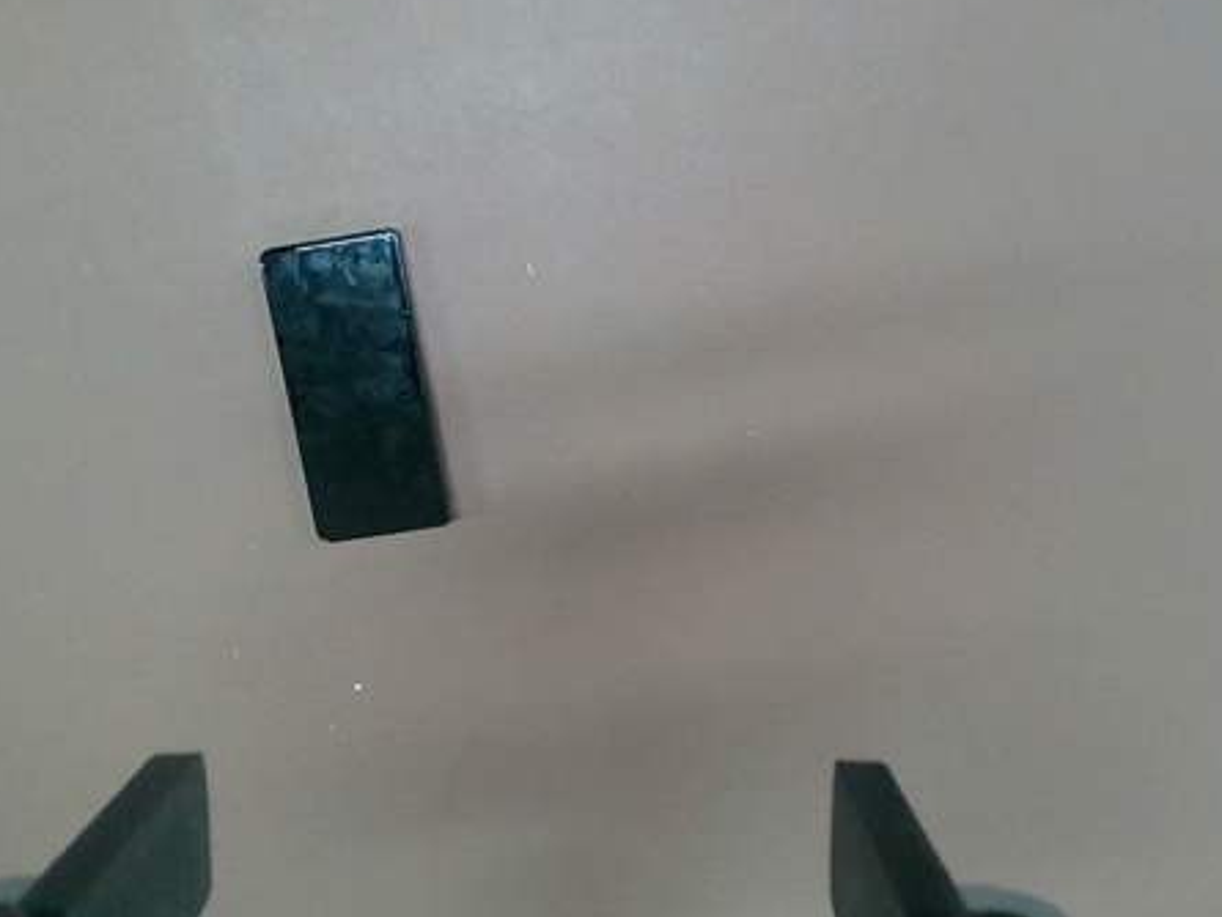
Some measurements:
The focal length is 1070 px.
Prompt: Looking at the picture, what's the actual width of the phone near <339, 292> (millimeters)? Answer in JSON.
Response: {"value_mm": 72}

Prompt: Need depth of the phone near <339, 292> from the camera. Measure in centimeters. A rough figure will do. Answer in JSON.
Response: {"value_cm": 54}

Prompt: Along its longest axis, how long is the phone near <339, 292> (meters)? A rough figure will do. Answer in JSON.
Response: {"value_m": 0.16}

